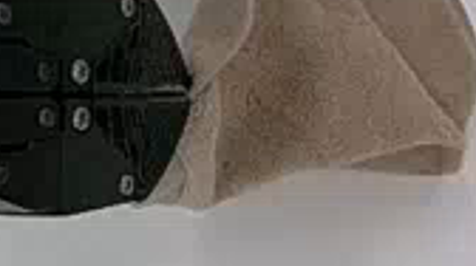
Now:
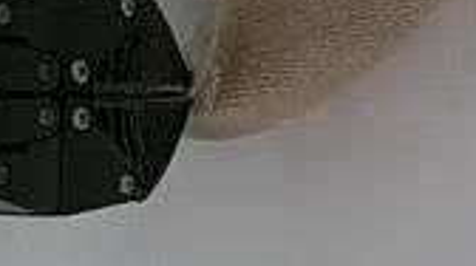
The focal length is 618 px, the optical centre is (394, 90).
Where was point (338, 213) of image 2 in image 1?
out of view
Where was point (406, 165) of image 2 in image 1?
out of view
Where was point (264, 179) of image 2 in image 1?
out of view
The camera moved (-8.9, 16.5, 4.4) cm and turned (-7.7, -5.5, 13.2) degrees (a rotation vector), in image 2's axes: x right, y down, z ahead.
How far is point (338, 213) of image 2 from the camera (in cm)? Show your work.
Match in image 1: out of view, so can't triangulate
Depth ≈ 26.4 cm
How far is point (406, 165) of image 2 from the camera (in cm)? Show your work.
Match in image 1: out of view, so can't triangulate
Depth ≈ 27.4 cm
